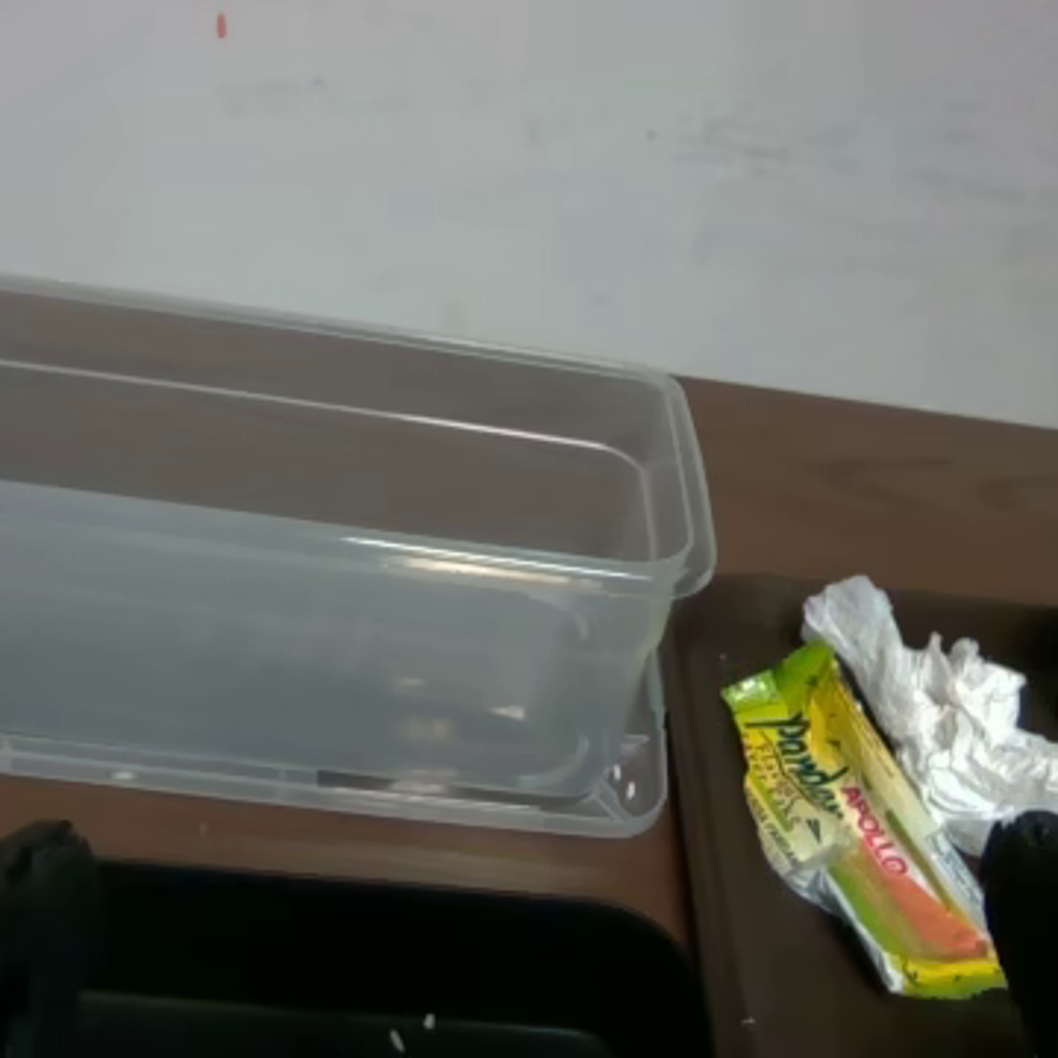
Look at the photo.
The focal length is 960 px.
### To set a sponge in the same half of the image as the white tissue, should the robot put it in the right or left half?
[A] left
[B] right
[B]

### Where, right or left, would the snack wrapper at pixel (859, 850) be in a top-bottom flipped copy of the picture?
[A] right
[B] left
[A]

